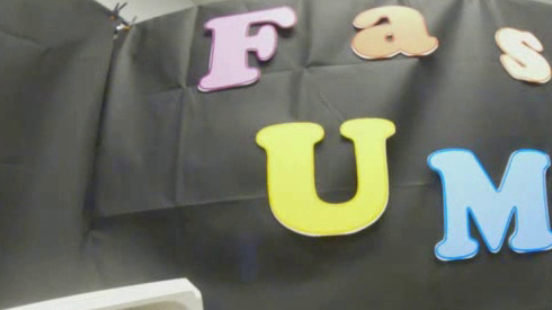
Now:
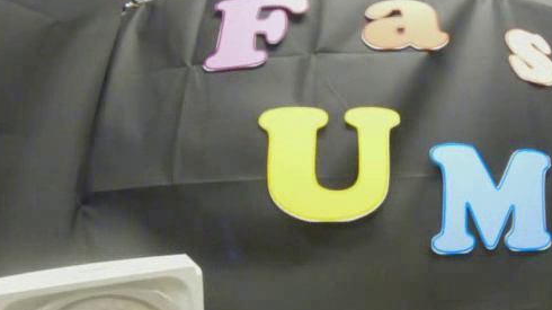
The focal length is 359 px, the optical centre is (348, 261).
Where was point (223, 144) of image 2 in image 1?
[223, 164]
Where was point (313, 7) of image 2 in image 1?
[301, 20]
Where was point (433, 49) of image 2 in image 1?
[423, 54]
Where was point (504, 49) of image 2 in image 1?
[494, 49]
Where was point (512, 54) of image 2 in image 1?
[503, 54]
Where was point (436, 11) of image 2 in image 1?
[423, 16]
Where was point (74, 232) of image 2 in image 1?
[84, 258]
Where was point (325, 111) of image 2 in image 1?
[320, 124]
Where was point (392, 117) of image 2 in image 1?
[387, 127]
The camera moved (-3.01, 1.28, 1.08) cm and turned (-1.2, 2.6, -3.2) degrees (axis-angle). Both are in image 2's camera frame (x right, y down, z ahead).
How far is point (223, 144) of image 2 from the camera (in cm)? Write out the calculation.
Match in image 1: (223, 164)
Lens distortion: too large to triangulate
Depth by eye: about 84.4 cm
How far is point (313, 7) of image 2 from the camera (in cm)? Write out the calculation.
Match in image 1: (301, 20)
Lens distortion: too large to triangulate
Depth by eye: about 82.2 cm
